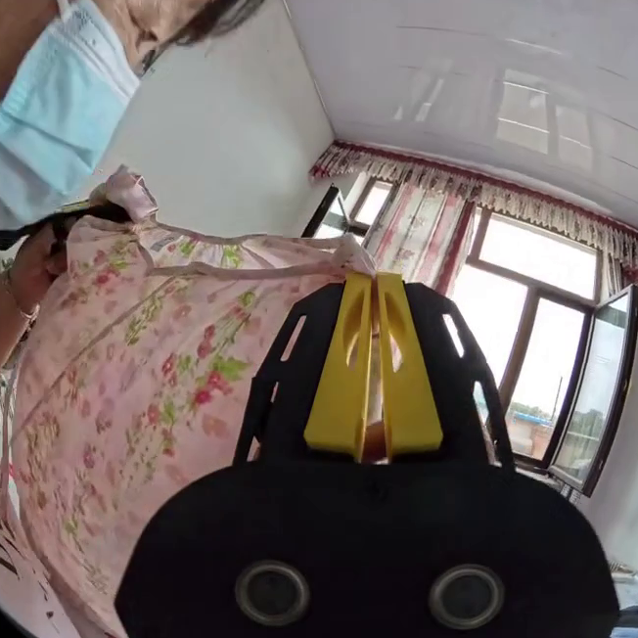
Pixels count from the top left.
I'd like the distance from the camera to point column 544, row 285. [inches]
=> 67.1 inches
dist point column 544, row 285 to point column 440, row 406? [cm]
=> 242.1 centimetres
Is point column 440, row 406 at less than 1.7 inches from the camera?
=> no
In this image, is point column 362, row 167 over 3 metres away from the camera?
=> no
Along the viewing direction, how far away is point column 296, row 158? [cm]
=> 209.1 centimetres
